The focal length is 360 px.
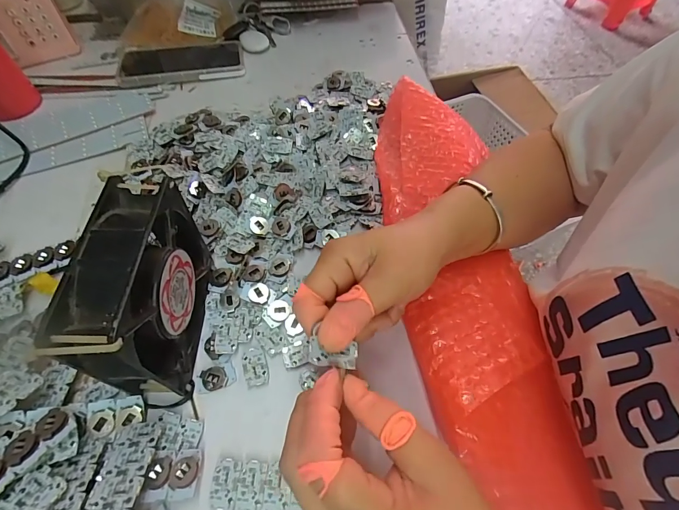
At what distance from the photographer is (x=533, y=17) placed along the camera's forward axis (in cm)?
194.5

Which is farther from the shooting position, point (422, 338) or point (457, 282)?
point (457, 282)

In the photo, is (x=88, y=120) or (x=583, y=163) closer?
(x=583, y=163)

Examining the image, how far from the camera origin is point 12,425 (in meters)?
0.24

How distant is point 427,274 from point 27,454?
274 millimetres

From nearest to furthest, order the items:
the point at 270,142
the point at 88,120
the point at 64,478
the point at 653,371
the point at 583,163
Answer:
the point at 653,371, the point at 64,478, the point at 583,163, the point at 270,142, the point at 88,120

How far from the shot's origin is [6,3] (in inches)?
17.54

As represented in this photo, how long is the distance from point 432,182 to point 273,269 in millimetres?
183

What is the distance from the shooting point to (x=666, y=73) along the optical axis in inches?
9.47

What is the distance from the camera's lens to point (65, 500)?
0.711 feet

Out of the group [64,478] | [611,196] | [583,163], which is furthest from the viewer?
[583,163]

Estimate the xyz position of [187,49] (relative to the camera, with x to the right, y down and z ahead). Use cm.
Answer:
(-21.6, -29.2, 51.0)

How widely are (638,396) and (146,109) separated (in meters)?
0.53

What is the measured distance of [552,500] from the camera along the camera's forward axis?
8.88 inches

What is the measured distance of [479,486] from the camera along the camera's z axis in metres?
0.22

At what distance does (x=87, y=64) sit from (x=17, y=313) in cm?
39.2

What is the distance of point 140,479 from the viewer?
0.23m

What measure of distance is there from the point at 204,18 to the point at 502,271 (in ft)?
1.73

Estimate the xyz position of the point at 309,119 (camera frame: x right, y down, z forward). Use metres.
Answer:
(-0.034, -0.153, 0.408)

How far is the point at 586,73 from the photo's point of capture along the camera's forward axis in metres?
1.71

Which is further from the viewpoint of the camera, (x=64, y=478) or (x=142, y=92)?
(x=142, y=92)

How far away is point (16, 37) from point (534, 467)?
736mm

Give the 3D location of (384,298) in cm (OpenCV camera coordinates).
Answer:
(2.7, 2.6, 21.6)
